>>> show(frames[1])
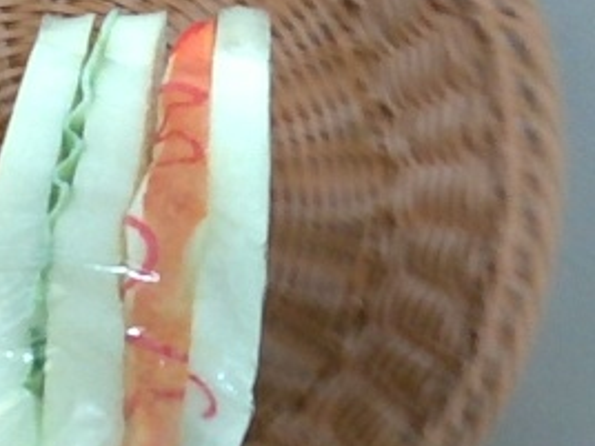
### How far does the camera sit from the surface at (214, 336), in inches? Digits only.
5.6

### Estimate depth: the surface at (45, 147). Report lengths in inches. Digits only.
6.2

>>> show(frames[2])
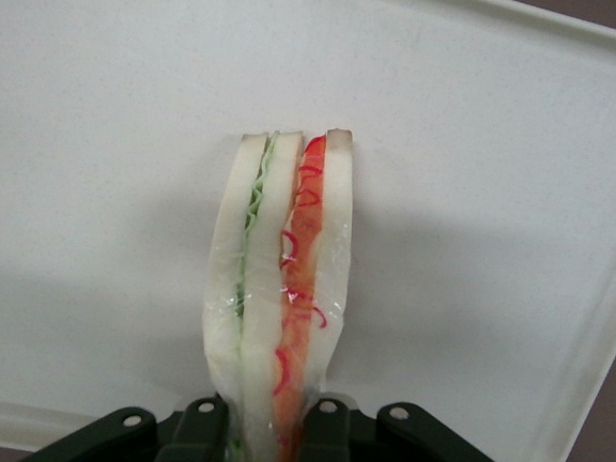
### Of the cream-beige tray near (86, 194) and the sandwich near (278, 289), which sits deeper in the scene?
cream-beige tray

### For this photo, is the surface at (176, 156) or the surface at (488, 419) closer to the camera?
surface at (176, 156)

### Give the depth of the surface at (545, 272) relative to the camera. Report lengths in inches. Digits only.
8.6

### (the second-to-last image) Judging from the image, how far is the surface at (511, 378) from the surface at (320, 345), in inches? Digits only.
2.6

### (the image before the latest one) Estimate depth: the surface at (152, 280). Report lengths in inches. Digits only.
5.6

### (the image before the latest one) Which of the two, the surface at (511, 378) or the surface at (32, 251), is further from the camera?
surface at (511, 378)

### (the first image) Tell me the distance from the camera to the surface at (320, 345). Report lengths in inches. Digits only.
11.4

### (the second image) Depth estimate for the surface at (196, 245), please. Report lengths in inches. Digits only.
8.1

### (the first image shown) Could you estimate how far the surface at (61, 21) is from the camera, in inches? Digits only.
7.0

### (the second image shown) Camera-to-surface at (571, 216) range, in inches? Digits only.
8.3

